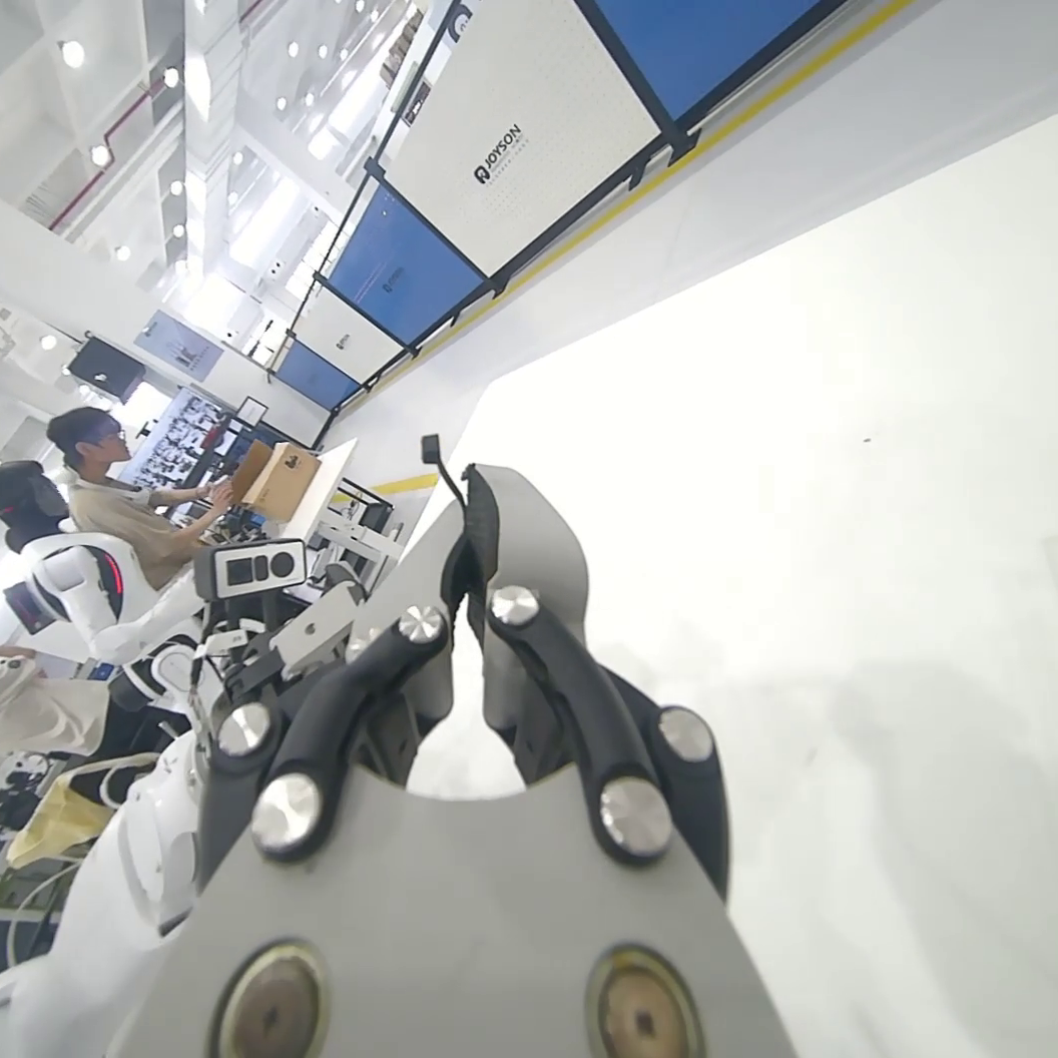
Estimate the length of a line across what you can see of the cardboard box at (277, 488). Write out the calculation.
True span ≈ 27.6 cm
Opposite edges: (263, 514), (301, 449)
Apparent span = √((301 - 263)² + (514 - 449)²) = 75 px
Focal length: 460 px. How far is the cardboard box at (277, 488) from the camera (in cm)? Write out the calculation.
Depth = focal length × true span / apparent span = 460 × 27.6 / 75 = 169.3 cm
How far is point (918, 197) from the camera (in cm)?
31.9
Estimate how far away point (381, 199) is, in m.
2.730
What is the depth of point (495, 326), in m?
2.690
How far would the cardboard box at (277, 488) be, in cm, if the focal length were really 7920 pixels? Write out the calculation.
Depth = focal length × true span / apparent span = 7920 × 27.6 / 75 = 2914.6 cm
